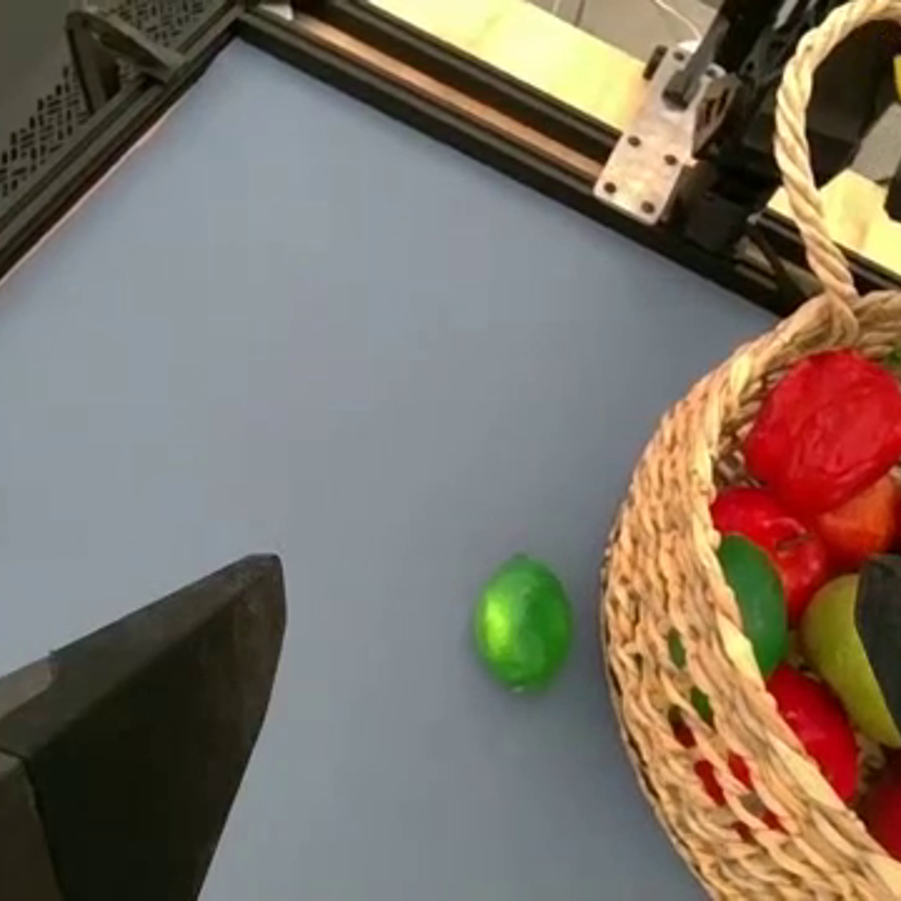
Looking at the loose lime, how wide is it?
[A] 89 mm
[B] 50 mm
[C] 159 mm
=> [B] 50 mm
